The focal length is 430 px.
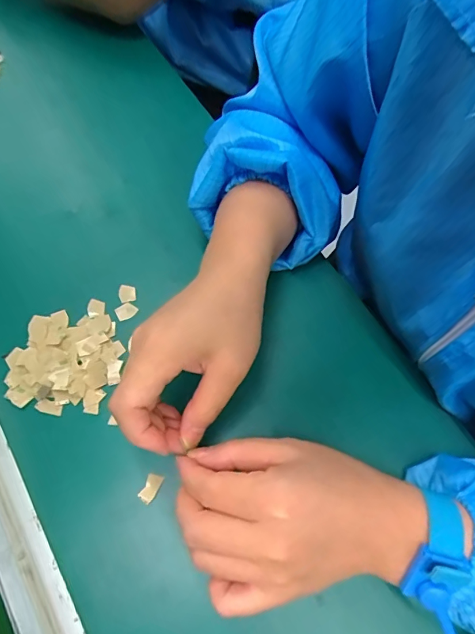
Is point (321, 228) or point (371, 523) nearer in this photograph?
point (371, 523)

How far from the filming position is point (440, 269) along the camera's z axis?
10.86 inches

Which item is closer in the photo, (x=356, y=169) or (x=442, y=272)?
(x=442, y=272)

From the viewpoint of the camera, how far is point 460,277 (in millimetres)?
264

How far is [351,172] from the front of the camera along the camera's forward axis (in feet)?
1.245

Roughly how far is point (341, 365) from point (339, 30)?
0.822ft

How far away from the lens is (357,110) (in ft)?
1.035

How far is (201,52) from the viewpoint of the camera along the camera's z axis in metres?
0.605

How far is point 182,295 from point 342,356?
0.553 ft

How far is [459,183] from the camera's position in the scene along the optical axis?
0.246m

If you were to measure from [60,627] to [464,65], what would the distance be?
40.9 cm

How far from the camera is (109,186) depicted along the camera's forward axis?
1.428ft

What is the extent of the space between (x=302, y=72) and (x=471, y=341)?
219 mm

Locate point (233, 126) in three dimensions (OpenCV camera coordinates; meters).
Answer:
(-0.003, -0.155, 0.351)

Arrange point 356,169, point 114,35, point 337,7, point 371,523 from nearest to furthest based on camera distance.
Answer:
1. point 371,523
2. point 337,7
3. point 356,169
4. point 114,35

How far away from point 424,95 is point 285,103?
12.4 centimetres

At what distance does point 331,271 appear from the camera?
39.5 cm

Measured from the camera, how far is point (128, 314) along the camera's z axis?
367 millimetres

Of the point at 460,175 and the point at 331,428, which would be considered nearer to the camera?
the point at 460,175

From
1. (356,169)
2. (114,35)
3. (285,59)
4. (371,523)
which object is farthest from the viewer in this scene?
(114,35)

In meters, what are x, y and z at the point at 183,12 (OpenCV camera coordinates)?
(-0.070, -0.391, 0.552)

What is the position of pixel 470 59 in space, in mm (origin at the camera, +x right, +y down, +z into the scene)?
(122, -135, 225)

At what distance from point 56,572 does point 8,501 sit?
0.196 ft
